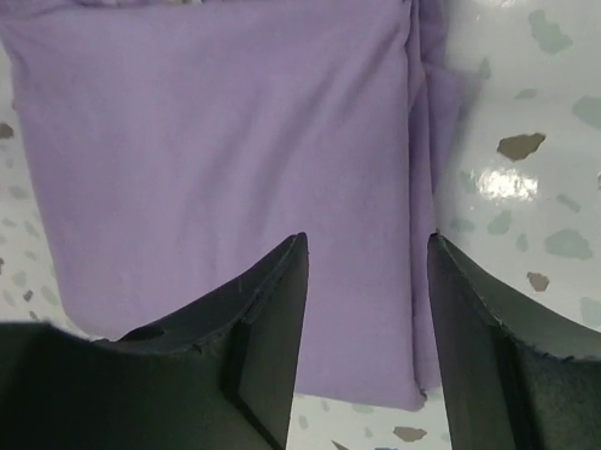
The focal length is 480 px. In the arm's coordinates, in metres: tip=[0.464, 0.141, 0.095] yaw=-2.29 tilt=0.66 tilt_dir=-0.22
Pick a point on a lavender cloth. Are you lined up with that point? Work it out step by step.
Lavender cloth: pixel (196, 133)
Going straight down, the gripper lands at: (416, 190)
Error right in the picture ≈ -0.111 m
Error up in the picture ≈ 0.017 m
Picture right, in the arm's axes = (cos(yaw), sin(yaw)) = (cos(-2.29), sin(-2.29)) = (-0.659, -0.752)
Picture up, in the arm's axes = (-sin(yaw), cos(yaw)) = (0.752, -0.659)
Move = error right * picture right + error up * picture up = -0.111 * (-0.659, -0.752) + 0.017 * (0.752, -0.659) = (0.086, 0.072) m
Target = tip + move = (0.464, 0.141) + (0.086, 0.072) = (0.550, 0.213) m
Distance to move = sqrt(0.086^2 + 0.072^2) = 0.112 m
Lined up (within 0.02 m)? 0.112 >= 0.02, so no
